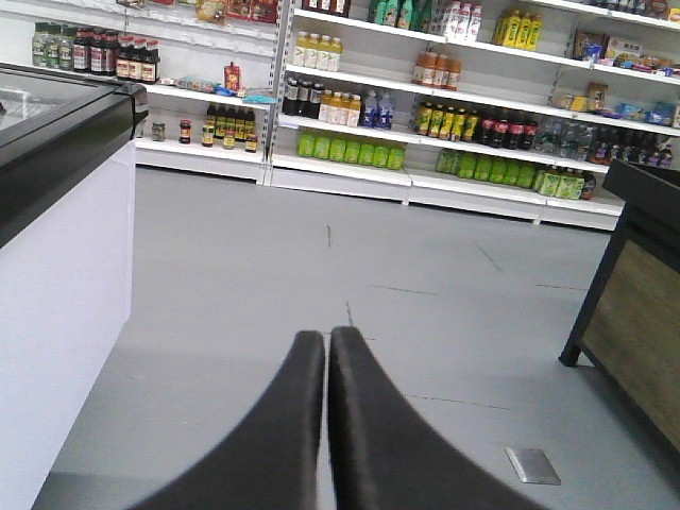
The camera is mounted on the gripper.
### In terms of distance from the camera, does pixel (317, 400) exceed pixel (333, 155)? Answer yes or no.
no

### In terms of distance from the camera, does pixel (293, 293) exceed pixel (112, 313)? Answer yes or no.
yes

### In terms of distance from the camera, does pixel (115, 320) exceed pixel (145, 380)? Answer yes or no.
no

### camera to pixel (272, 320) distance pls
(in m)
1.9 metres

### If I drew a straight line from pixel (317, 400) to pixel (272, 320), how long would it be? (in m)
1.9 metres

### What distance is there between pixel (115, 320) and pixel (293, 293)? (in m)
1.1 metres

